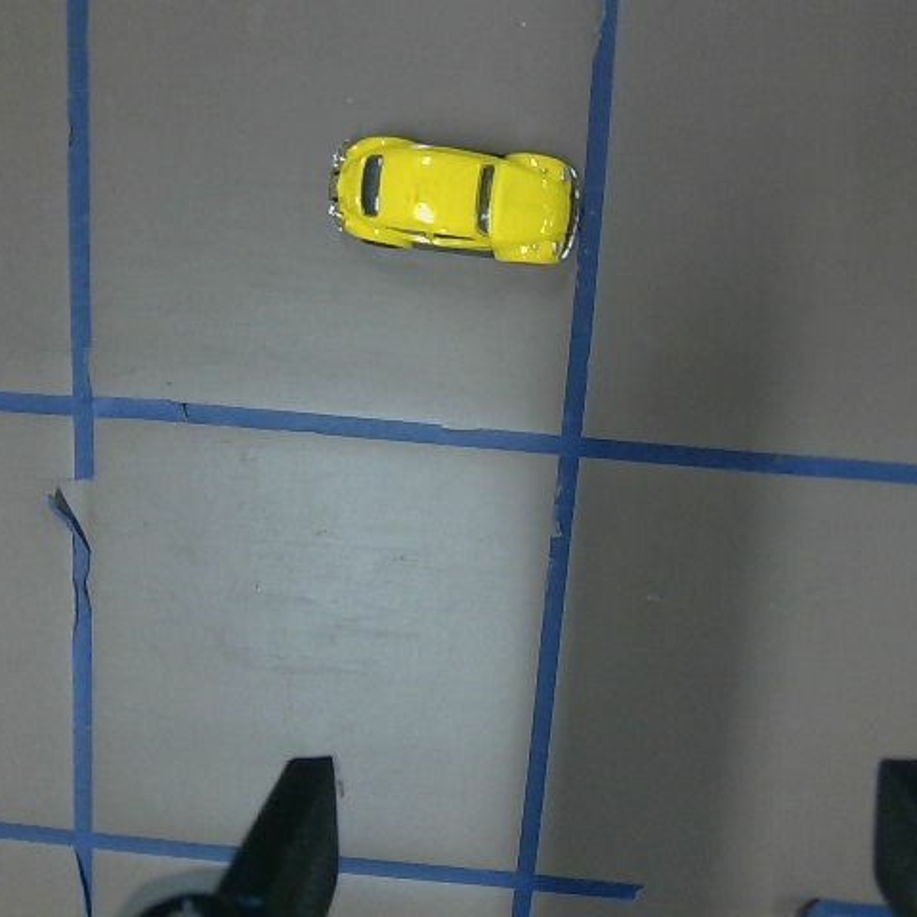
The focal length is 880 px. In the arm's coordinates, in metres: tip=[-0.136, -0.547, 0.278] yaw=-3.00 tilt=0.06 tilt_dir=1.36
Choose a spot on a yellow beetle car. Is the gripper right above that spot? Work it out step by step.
Yellow beetle car: pixel (400, 191)
Where the gripper would land: (567, 484)
Error right in the picture ≈ -0.073 m
Error up in the picture ≈ 0.138 m
Picture right, in the arm's axes = (cos(yaw), sin(yaw)) = (cos(-3.00), sin(-3.00)) = (-0.990, -0.141)
Picture up, in the arm's axes = (-sin(yaw), cos(yaw)) = (0.141, -0.990)
Move = error right * picture right + error up * picture up = -0.073 * (-0.990, -0.141) + 0.138 * (0.141, -0.990) = (0.092, -0.126) m
Goal = tip + move = (-0.136, -0.547) + (0.092, -0.126) = (-0.044, -0.673) m
Length of the move = sqrt(0.092^2 + (-0.126)^2) = 0.156 m
Lined up (within 0.02 m)? 0.156 >= 0.02, so no
